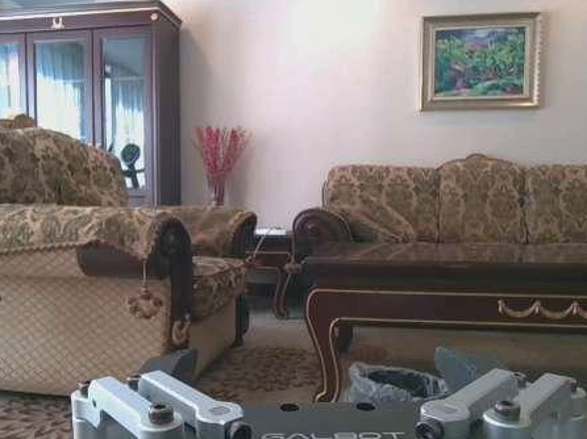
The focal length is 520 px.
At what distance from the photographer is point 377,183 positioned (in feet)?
11.187

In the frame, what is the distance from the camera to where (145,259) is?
144.6cm

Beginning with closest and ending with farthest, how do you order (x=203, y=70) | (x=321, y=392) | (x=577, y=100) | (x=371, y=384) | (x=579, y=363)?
1. (x=371, y=384)
2. (x=321, y=392)
3. (x=579, y=363)
4. (x=577, y=100)
5. (x=203, y=70)

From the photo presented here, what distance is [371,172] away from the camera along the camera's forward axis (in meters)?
3.436

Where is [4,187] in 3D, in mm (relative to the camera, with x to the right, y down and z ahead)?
(-952, -106, 1693)

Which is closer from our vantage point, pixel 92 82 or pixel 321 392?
pixel 321 392

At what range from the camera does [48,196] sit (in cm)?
188.1

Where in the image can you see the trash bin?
(395, 383)

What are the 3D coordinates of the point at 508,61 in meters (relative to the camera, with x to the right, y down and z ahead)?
(1.450, -1.068, 3.531)

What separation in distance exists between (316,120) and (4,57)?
2.305 metres

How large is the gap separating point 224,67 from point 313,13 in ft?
2.464

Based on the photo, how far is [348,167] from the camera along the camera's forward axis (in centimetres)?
348.0

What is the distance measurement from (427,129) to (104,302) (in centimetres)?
268.0

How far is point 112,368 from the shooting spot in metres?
1.604

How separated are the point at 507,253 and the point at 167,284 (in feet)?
4.012

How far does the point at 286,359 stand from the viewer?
2.251m

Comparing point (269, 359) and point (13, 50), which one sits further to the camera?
point (13, 50)

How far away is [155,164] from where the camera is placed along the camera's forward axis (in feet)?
11.609

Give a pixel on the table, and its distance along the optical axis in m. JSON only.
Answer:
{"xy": [498, 292], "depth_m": 1.586}
